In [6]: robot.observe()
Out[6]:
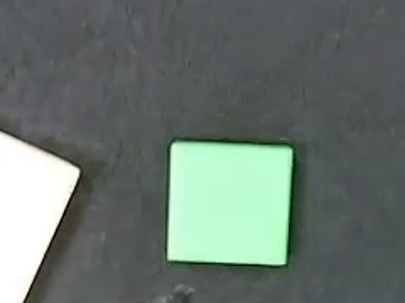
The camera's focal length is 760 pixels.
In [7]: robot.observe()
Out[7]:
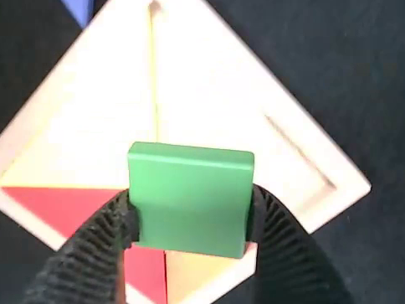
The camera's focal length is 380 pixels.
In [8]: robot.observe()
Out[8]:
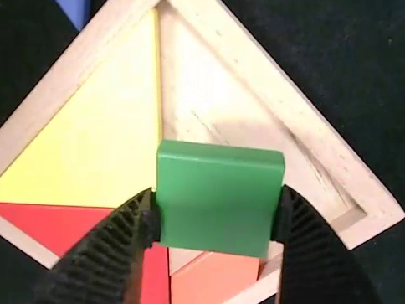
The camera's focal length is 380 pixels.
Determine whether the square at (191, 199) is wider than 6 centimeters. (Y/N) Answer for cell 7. N
